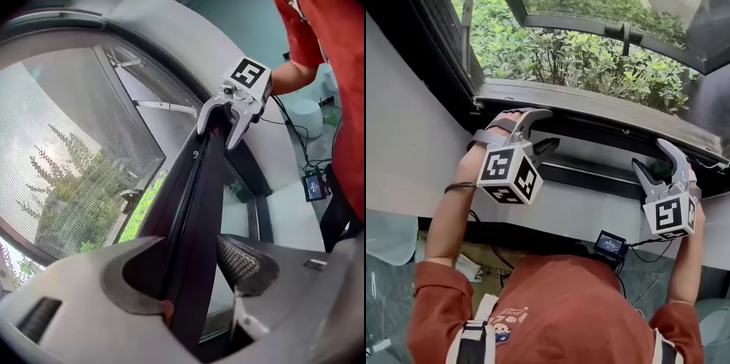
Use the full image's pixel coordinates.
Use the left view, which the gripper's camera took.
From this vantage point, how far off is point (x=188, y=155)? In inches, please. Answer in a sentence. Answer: The depth of point (x=188, y=155) is 5.8 inches.
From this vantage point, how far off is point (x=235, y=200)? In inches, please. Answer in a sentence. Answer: The depth of point (x=235, y=200) is 31.0 inches.
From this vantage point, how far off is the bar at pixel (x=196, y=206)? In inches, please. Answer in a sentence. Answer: The depth of the bar at pixel (x=196, y=206) is 4.8 inches.
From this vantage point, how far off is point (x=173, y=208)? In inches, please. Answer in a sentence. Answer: The depth of point (x=173, y=208) is 4.4 inches.
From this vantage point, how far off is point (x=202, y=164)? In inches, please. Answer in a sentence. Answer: The depth of point (x=202, y=164) is 5.9 inches.
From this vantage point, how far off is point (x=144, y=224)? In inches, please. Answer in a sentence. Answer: The depth of point (x=144, y=224) is 3.9 inches.
